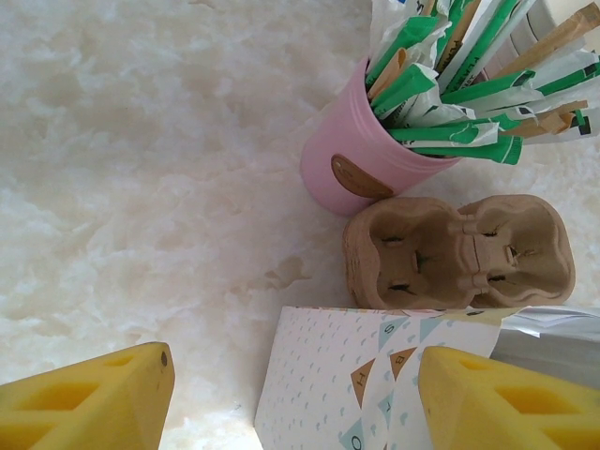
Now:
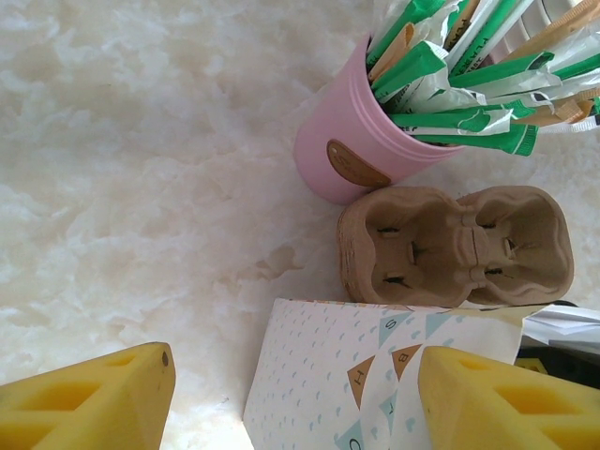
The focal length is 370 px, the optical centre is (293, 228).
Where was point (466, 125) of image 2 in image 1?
[457, 137]
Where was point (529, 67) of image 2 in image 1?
[513, 84]
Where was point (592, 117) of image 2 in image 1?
[576, 128]
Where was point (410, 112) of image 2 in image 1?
[407, 127]
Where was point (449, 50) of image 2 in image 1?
[442, 69]
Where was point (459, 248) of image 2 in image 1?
[461, 256]
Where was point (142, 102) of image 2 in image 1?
[157, 123]
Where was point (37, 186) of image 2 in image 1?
[60, 203]
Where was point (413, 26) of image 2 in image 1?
[405, 51]
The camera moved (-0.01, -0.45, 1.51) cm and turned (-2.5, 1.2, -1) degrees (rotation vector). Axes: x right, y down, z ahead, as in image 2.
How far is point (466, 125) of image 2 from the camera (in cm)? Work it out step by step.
Same point in image 1: (457, 137)
Lens distortion: small
With the camera's turn undone = (457, 137) rotated by (2.5, -1.2, 1) degrees = (451, 123)
Parallax in x = 451 - 466 = -15 px
Pixels from centre = 451 - 293 = 158 px
Depth = (focal length * move right - pixels from centre * move ahead) / parallax = (370 * (-0.01) - 158 * 1.51) / (-15) = (-3.7 - 238.58) / (-15) = -242.28 / (-15) = 16.2 cm
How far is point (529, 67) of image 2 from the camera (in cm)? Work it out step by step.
Same point in image 1: (513, 84)
Lens distortion: small
With the camera's turn undone = (513, 84) rotated by (2.5, -1.2, 1) degrees = (509, 71)
Parallax in x = 509 - 529 = -20 px
Pixels from centre = 509 - 293 = 216 px
Depth = (focal length * move right - pixels from centre * move ahead) / parallax = (370 * (-0.01) - 216 * 1.51) / (-20) = (-3.7 - 326.16) / (-20) = -329.86 / (-20) = 16.5 cm
